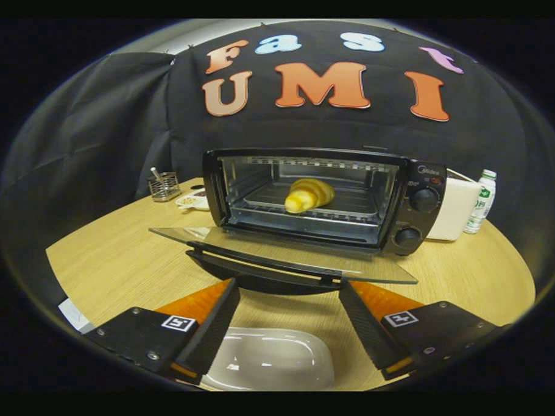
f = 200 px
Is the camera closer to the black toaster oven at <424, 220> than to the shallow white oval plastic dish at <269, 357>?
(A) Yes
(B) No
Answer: (B)
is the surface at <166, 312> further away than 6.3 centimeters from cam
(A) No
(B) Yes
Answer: (B)
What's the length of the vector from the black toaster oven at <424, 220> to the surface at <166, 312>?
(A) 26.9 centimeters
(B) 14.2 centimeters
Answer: (A)
